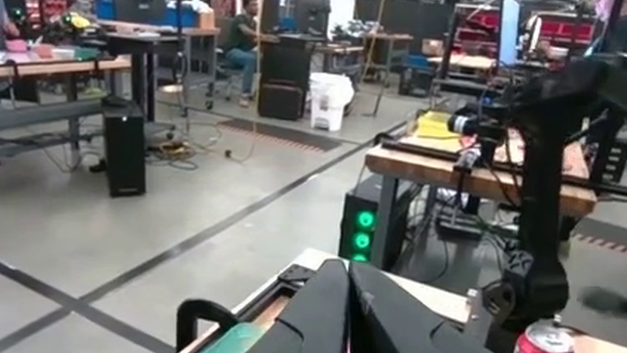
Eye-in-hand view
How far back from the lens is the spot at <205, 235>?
9.7ft
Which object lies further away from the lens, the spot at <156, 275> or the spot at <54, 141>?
the spot at <54, 141>
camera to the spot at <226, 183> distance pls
12.5ft
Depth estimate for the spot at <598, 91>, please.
1.8ft
